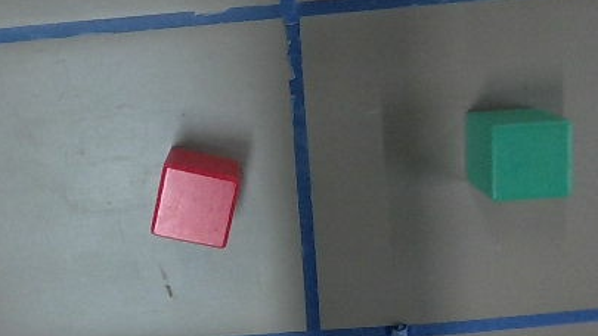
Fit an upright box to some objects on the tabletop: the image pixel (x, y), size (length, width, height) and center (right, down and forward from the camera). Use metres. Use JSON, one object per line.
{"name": "green block", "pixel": [521, 154], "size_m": [0.053, 0.052, 0.050], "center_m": [0.137, -0.012, 0.466]}
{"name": "red block", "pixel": [198, 192], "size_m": [0.051, 0.049, 0.051], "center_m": [-0.067, 0.016, 0.450]}

